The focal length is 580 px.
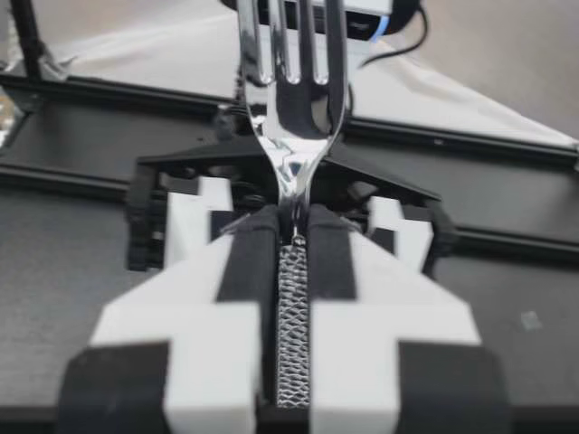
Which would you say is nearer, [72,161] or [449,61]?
[72,161]

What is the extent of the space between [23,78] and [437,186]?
1.735 ft

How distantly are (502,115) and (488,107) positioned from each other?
0.023m

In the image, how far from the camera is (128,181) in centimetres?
62.4

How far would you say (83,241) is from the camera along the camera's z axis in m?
0.582

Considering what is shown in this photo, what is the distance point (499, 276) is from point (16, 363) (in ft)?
1.566

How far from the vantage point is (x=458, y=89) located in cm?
82.3

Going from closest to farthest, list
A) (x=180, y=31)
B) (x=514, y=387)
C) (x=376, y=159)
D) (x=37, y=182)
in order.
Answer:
(x=514, y=387), (x=37, y=182), (x=376, y=159), (x=180, y=31)

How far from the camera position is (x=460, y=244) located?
0.634 metres

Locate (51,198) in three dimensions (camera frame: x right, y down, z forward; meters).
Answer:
(-0.251, -0.028, 0.615)

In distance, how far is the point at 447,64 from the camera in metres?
0.832

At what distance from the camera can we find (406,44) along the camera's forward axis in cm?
84.7

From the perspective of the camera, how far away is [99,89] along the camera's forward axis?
2.371 ft

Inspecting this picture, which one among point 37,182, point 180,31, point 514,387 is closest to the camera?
point 514,387

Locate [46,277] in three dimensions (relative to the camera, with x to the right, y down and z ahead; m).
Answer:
(-0.229, 0.050, 0.549)

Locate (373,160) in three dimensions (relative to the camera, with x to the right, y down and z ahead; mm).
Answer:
(107, -79, 711)

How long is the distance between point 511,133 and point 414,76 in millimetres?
161

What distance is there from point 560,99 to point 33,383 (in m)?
0.709

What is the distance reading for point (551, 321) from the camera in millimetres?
582

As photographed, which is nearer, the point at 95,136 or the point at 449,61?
the point at 95,136

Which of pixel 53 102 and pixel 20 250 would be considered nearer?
pixel 20 250

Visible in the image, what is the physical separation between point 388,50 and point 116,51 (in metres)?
0.390

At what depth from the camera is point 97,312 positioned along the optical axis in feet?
1.735
